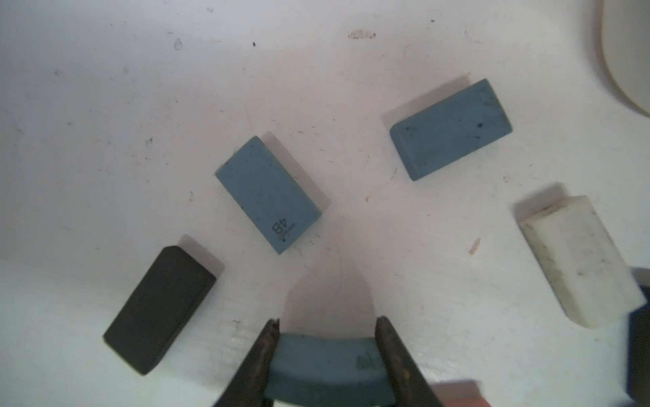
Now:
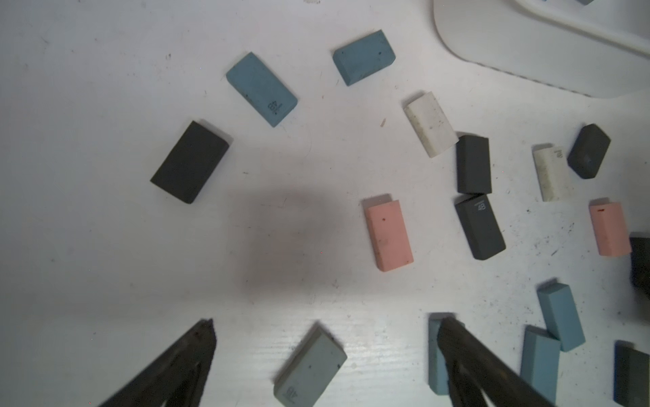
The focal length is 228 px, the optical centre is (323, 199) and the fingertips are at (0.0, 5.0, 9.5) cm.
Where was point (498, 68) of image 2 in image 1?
out of view
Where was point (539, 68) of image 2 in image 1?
out of view
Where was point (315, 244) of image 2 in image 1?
out of view
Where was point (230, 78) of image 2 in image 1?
[222, 179]
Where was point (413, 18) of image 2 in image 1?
[554, 43]
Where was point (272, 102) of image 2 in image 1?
[280, 222]
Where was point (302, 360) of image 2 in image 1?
out of view
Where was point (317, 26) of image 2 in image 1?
[367, 77]
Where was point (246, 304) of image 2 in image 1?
out of view
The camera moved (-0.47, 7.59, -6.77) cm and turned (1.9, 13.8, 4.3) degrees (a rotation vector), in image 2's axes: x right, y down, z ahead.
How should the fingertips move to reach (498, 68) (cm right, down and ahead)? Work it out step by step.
Match in image 1: out of view, so can't triangulate
Estimated depth ≈ 20.1 cm
Right of the camera ≈ 15.5 cm
Down from the camera ≈ -10.8 cm
Offset = (right, down, depth) - fingertips = (15.5, -10.8, 20.1) - (0.0, 5.0, 9.5) = (15.5, -15.8, 10.6) cm
Is that point where the fingertips would close? no
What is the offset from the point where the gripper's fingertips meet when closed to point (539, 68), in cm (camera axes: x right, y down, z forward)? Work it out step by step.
Match in image 1: out of view, so can't triangulate
Estimated depth ≈ 19.1 cm
Right of the camera ≈ 18.2 cm
Down from the camera ≈ -10.3 cm
Offset = (right, down, depth) - fingertips = (18.2, -10.3, 19.1) - (0.0, 5.0, 9.5) = (18.2, -15.3, 9.6) cm
Is that point where the fingertips would close? no
